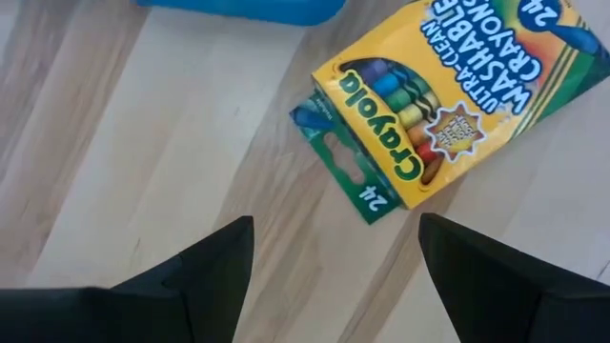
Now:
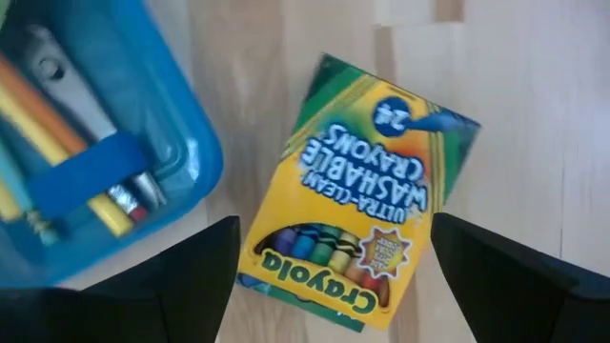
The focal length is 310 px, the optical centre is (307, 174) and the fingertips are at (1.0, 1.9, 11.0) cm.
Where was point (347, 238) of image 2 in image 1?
[430, 99]
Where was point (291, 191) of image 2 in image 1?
[406, 29]
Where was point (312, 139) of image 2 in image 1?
out of view
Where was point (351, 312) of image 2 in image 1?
[391, 170]
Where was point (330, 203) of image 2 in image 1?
[434, 58]
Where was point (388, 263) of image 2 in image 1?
[453, 143]
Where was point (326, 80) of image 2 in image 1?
out of view
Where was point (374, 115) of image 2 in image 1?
[523, 0]
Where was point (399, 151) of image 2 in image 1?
[526, 46]
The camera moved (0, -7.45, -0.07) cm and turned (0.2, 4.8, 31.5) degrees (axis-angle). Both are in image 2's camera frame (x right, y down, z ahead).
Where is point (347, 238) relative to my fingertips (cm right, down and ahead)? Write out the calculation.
Match in image 1: (430, 99)
Lens distortion: small
Without the rotation = (430, 99) rotated by (-0.2, -4.8, -31.5) degrees = (347, 57)
Parallax in y = 57 - 238 = -181 px
Pixels from centre = 57 - 174 = -117 px
Depth = (focal length * move down - pixels from centre * move ahead) / parallax = (310 * (-7.45) - (-117) * (-0.07)) / (-181) = (-2309.5 - 8.19) / (-181) = -2317.69 / (-181) = 12.8 cm
Right of the camera = (x - centre x) * depth / focal length = (347 - 307) * 12.8 / 310 = 1.7 cm
Down from the camera = (y - centre y) * depth / focal length = (238 - 174) * 12.8 / 310 = 2.6 cm
Offset = (right, down, depth) - fingertips = (1.7, 2.6, 12.8) - (1.0, 1.9, 11.0) = (0.7, 0.7, 1.8) cm
Would closing now pinch that exact spot? maybe
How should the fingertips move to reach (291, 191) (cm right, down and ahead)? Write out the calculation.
Match in image 1: (406, 29)
Lens distortion: small
Without the rotation = (406, 29) rotated by (-0.2, -4.8, -31.5) degrees = (291, 9)
Parallax in y = 9 - 191 = -182 px
Pixels from centre = 9 - 174 = -165 px
Depth = (focal length * move down - pixels from centre * move ahead) / parallax = (310 * (-7.45) - (-165) * (-0.07)) / (-182) = (-2309.5 - 11.55) / (-182) = -2321.05 / (-182) = 12.8 cm
Right of the camera = (x - centre x) * depth / focal length = (291 - 307) * 12.8 / 310 = -0.7 cm
Down from the camera = (y - centre y) * depth / focal length = (191 - 174) * 12.8 / 310 = 0.7 cm
Offset = (right, down, depth) - fingertips = (-0.7, 0.7, 12.8) - (1.0, 1.9, 11.0) = (-1.7, -1.2, 1.8) cm
Would closing now pinch that exact spot? no
